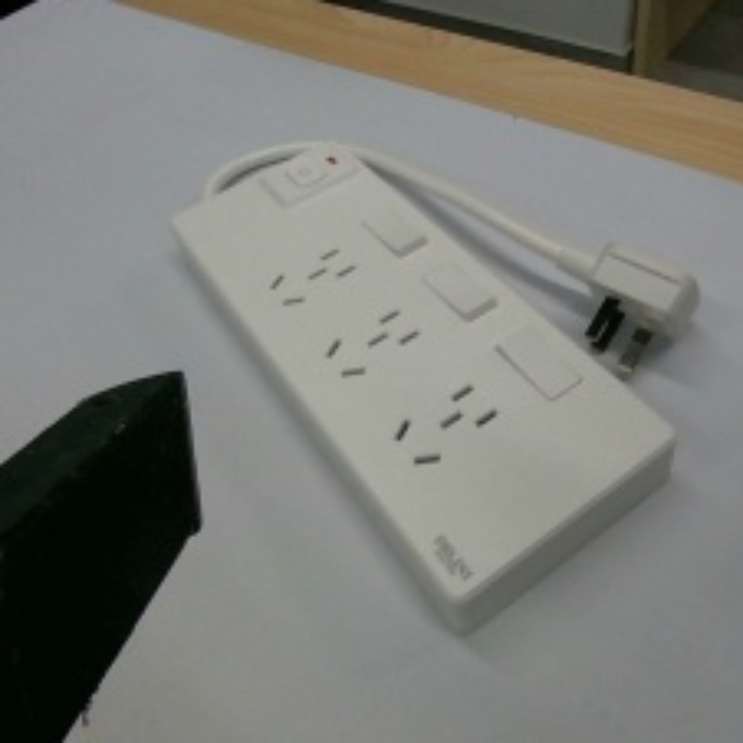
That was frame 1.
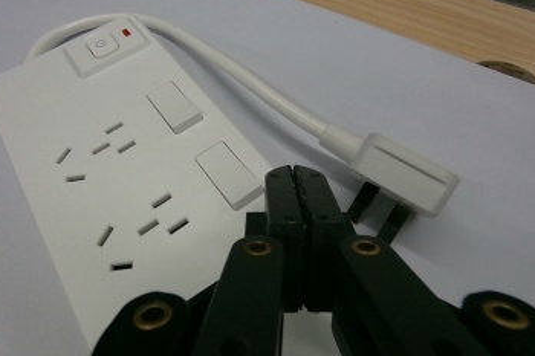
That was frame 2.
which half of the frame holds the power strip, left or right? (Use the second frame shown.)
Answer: Left
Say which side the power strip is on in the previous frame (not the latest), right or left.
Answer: Right
